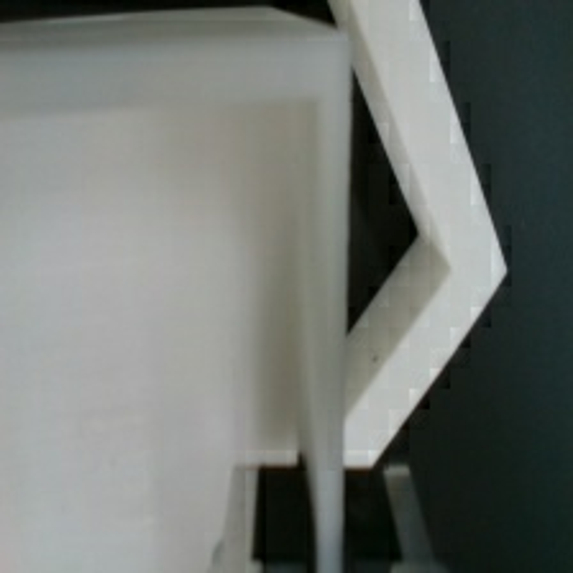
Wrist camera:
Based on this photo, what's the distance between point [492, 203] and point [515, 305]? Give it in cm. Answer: 3.7 centimeters
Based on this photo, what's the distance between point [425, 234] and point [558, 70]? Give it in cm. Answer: 7.9 centimeters
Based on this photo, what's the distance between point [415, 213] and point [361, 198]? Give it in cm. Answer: 2.5 centimeters
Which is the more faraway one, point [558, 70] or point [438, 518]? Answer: point [438, 518]
